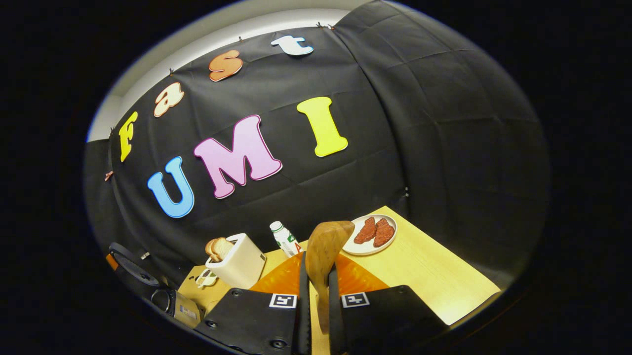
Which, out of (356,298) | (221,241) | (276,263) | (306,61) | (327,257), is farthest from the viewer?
(306,61)

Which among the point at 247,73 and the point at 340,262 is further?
the point at 247,73

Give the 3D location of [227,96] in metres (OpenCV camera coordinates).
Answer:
(-0.447, -0.472, 0.578)

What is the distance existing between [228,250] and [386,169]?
0.846 meters

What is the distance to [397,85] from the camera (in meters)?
0.575

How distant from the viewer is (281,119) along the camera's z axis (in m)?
0.658

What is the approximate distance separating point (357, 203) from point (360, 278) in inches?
28.71

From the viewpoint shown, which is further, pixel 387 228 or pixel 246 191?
pixel 246 191

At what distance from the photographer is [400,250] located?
0.373 metres

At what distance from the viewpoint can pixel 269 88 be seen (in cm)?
61.8

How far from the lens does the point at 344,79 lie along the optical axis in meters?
0.681

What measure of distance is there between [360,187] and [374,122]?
39.9 centimetres

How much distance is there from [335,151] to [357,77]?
521 mm

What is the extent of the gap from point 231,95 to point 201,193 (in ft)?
1.834

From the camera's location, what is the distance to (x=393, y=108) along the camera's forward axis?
0.675 meters

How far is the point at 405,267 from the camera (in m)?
0.304

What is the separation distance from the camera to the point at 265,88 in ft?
2.014

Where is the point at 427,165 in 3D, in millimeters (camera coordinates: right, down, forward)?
(548, -92, 661)

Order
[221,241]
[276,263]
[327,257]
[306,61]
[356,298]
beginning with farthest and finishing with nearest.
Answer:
1. [306,61]
2. [276,263]
3. [221,241]
4. [327,257]
5. [356,298]

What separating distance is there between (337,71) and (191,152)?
89.5 centimetres

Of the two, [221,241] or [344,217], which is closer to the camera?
[221,241]

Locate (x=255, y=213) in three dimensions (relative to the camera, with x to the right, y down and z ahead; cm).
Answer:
(-29.8, 17.2, 69.1)

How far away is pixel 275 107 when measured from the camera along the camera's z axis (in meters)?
0.642
